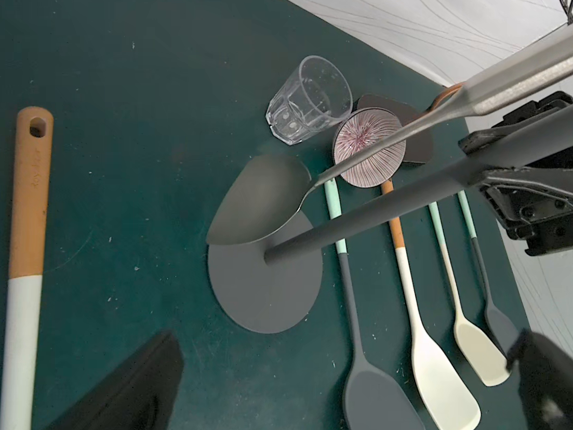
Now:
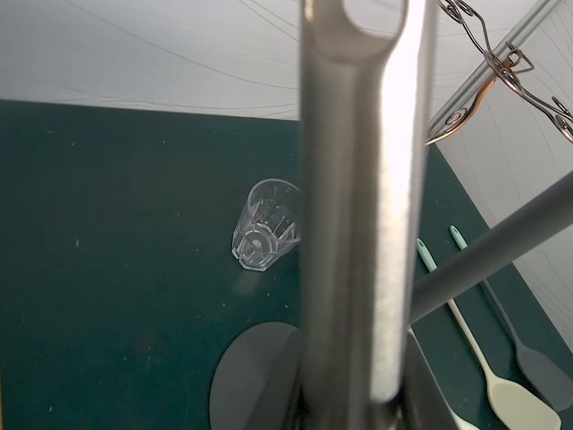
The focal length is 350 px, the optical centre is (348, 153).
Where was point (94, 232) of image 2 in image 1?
[151, 44]
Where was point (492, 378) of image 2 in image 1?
[460, 318]
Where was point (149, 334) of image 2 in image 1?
[183, 151]
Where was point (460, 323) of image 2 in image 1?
[445, 264]
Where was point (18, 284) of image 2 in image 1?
[79, 57]
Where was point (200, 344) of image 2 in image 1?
[224, 179]
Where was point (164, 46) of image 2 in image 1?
out of view
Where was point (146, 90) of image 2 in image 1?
out of view
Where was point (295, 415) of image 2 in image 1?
on the gripper
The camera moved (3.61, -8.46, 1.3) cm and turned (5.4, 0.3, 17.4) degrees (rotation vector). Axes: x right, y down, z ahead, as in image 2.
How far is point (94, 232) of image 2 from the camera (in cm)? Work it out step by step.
Same point in image 1: (151, 44)
Lens distortion: small, but non-square pixels can throw off triangulation
Depth ≈ 37.4 cm
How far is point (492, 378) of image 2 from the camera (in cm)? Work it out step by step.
Same point in image 1: (460, 318)
Lens distortion: small, but non-square pixels can throw off triangulation
Depth ≈ 53.1 cm
